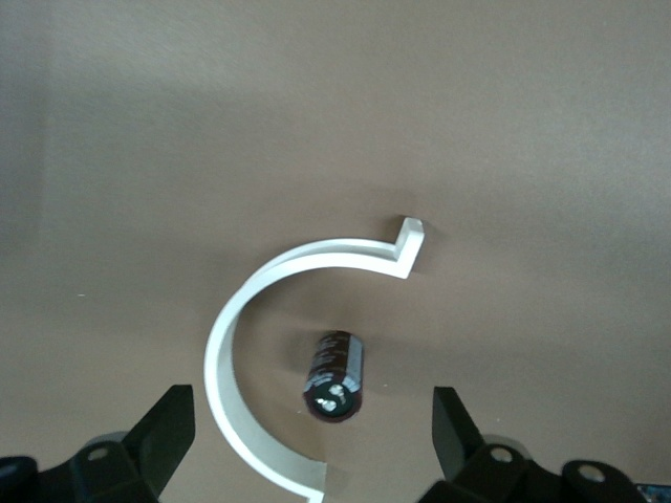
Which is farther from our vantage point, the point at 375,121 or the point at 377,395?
the point at 377,395

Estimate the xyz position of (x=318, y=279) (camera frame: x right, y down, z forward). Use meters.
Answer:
(-0.012, 0.013, 0.229)

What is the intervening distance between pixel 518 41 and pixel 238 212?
16.2 centimetres

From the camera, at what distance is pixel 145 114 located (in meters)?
0.212

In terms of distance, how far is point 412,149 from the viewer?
0.674ft

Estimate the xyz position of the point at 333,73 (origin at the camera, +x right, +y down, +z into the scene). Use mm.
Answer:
(-2, -89, 199)

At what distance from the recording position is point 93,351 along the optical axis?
0.844ft

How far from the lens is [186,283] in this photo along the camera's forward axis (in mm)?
238

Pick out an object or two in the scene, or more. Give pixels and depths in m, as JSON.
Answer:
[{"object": "capacitor", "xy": [336, 376], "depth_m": 0.195}]

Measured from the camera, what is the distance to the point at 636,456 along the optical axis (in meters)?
0.244

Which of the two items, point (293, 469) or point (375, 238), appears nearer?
point (375, 238)

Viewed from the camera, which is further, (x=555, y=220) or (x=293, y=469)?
(x=293, y=469)

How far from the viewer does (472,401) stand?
0.797ft

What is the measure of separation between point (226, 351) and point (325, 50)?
0.562 feet

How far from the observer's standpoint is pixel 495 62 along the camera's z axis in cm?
19.1

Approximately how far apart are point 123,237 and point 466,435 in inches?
8.21

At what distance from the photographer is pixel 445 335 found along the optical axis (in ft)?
0.763

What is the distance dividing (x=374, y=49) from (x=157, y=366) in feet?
0.732
